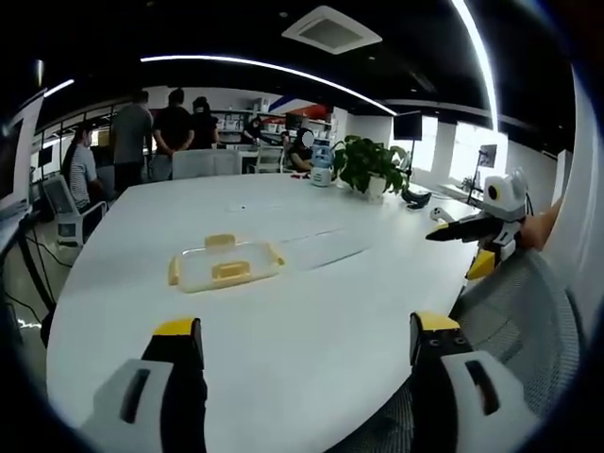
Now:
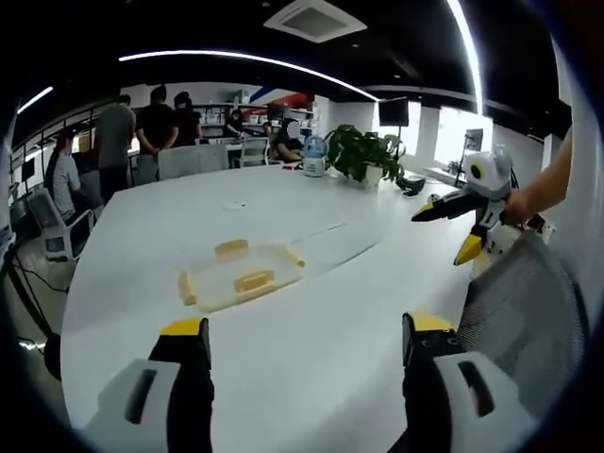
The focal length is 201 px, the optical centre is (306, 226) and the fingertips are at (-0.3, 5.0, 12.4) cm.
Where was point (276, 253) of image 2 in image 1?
[259, 249]
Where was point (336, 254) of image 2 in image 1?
[319, 256]
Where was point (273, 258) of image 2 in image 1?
[255, 253]
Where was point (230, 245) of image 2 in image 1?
[218, 239]
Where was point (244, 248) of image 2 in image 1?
[231, 243]
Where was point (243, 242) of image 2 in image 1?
[231, 237]
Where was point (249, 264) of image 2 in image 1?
[232, 256]
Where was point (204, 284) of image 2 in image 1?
[188, 269]
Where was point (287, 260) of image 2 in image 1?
[268, 257]
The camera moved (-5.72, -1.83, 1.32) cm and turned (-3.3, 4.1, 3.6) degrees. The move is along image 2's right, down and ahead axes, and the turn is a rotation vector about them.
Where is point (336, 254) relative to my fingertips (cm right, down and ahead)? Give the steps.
Match in image 1: (319, 256)
Lens distortion: small
Without the rotation = (319, 256) rotated by (3.3, -4.1, -3.6) degrees = (306, 244)
Shift in x = 306 - 336 = -30 px
Pixels from centre = 306 - 306 = 0 px
Depth = (focal length × move right - pixels from centre × move ahead) / shift = (201 × (-5.72) - 0 × 1.32) / (-30) = (-1149.72 - 0) / (-30) = -1149.72 / (-30) = 38.3 cm
Right of the camera ≈ 5.8 cm
Down from the camera ≈ 5.5 cm
From the fingertips = (right, down, depth) - fingertips = (5.8, 5.5, 38.3) - (-0.3, 5.0, 12.4) = (6.1, 0.5, 25.9) cm
Would the fingertips close on that exact spot? no
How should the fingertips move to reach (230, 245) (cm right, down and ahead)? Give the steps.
Match in image 1: (218, 239)
Lens distortion: too large to triangulate
Depth ≈ 32.5 cm
Right of the camera ≈ -13.0 cm
Down from the camera ≈ 3.4 cm
From the fingertips = (right, down, depth) - fingertips = (-13.0, 3.4, 32.5) - (-0.3, 5.0, 12.4) = (-12.7, -1.6, 20.1) cm
Would the fingertips close on that exact spot? no
